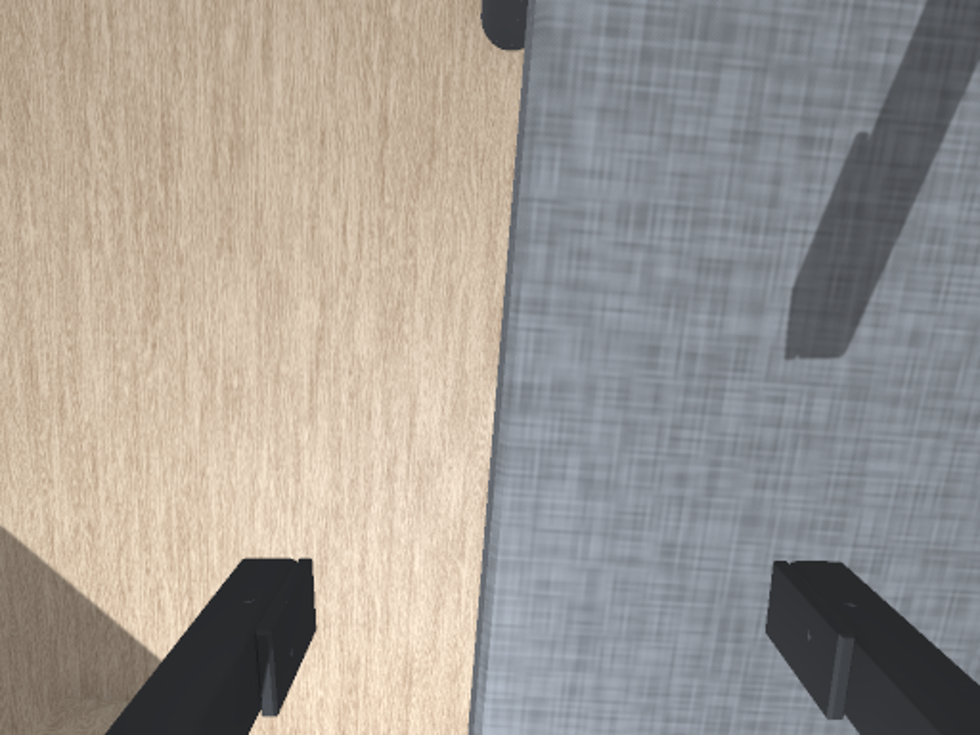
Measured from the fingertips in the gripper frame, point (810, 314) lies 6.0cm to the right, 4.7cm up and 3.1cm forward.
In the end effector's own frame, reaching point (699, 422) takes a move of 3.7cm to the right, 2.3cm up and 3.1cm forward.
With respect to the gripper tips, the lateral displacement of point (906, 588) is 9.0cm to the right.
